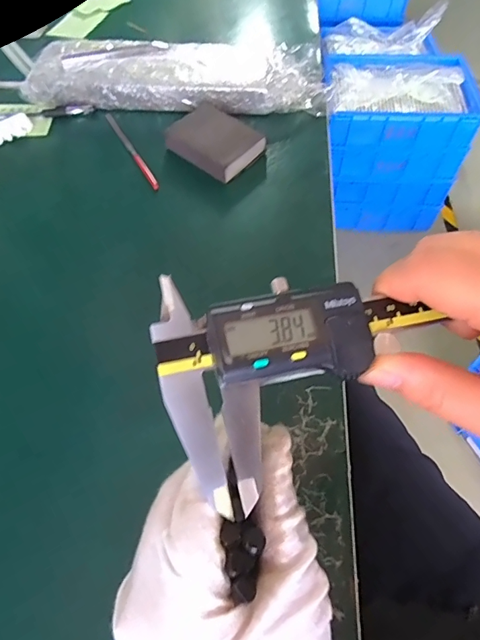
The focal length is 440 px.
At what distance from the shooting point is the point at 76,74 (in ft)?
1.779

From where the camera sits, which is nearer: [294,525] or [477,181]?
[294,525]

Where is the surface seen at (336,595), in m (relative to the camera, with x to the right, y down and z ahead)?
(0.063, 0.179, 0.287)

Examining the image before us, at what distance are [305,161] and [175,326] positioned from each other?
402 millimetres

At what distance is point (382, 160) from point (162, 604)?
4.098 ft

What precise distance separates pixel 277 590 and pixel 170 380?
0.079 meters

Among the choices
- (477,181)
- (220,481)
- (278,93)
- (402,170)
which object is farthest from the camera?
(477,181)

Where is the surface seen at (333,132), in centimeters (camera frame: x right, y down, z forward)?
(23.6, -47.3, 111.2)

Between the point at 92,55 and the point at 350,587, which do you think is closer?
the point at 350,587

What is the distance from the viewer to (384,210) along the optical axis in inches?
51.05

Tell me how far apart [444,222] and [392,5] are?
0.698 m

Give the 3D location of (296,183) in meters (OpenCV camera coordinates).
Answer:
(0.062, -0.151, 0.488)

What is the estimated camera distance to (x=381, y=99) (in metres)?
1.134

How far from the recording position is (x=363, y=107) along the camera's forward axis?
1.127 meters

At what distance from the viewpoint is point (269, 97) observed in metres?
0.524

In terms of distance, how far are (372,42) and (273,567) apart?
153.6 centimetres

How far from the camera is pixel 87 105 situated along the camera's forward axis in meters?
0.555

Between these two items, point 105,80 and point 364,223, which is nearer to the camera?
point 105,80

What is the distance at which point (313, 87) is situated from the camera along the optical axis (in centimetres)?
56.5

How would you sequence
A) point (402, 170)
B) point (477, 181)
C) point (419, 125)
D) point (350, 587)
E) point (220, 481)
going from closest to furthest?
point (220, 481) < point (350, 587) < point (419, 125) < point (402, 170) < point (477, 181)

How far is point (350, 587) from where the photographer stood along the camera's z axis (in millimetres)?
286

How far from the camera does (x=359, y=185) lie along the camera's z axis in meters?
1.253

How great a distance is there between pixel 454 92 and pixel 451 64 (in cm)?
10.2
